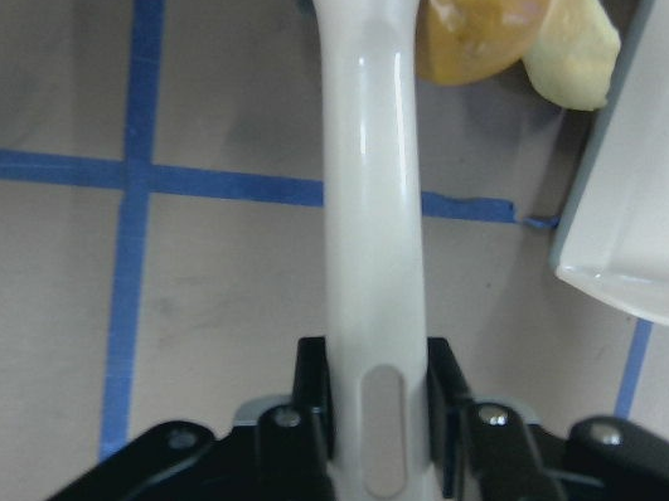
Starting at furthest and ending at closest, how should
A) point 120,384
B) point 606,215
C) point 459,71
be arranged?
1. point 606,215
2. point 120,384
3. point 459,71

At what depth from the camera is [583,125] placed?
9.75 inches

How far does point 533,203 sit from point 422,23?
0.334 feet

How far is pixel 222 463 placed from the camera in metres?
0.106

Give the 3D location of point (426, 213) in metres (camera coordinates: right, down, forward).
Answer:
(0.037, -0.015, 0.237)

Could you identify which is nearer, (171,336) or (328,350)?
(328,350)

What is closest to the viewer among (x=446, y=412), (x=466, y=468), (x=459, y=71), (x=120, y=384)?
(x=466, y=468)

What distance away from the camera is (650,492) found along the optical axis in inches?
3.88

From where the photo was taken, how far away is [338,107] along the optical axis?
0.470 ft

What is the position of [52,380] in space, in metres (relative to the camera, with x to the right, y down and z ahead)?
(-0.101, 0.047, 0.212)

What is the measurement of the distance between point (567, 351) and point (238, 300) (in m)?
0.155

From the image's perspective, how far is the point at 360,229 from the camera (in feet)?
0.458

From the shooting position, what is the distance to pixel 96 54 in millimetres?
190

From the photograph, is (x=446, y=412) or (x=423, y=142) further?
(x=423, y=142)

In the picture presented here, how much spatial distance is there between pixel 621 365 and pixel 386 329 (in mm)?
198

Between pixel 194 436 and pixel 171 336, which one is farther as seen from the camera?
pixel 171 336

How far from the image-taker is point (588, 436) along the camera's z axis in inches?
4.25

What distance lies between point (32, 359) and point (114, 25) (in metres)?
0.118

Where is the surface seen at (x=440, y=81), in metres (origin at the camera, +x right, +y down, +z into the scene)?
(0.036, -0.058, 0.200)

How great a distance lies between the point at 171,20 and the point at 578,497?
0.178 metres

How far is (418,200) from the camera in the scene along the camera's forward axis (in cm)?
14.5

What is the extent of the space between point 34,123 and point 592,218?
0.727ft

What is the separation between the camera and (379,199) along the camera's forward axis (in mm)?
140
